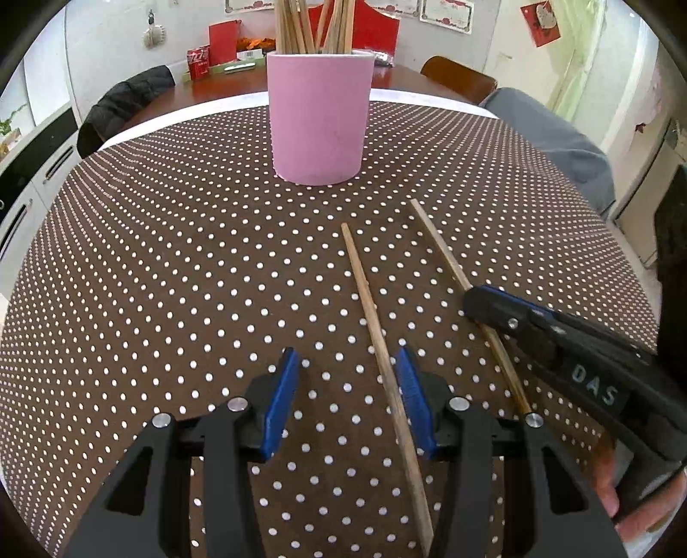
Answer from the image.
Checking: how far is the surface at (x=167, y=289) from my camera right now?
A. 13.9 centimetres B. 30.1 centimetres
A
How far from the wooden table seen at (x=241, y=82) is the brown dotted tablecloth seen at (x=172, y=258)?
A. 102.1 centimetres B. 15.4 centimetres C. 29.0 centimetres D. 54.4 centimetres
D
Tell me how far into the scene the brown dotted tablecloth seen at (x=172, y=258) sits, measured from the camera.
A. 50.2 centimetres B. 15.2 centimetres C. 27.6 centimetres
B
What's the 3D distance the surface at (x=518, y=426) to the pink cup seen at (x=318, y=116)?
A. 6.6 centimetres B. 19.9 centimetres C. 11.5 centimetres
B
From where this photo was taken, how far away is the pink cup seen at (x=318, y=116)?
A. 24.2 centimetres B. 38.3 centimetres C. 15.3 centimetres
C
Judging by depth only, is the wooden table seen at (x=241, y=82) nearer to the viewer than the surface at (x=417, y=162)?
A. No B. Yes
A
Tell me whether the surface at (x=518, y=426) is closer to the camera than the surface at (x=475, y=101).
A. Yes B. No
A
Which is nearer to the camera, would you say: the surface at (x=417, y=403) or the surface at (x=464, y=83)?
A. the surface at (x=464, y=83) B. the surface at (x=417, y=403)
B
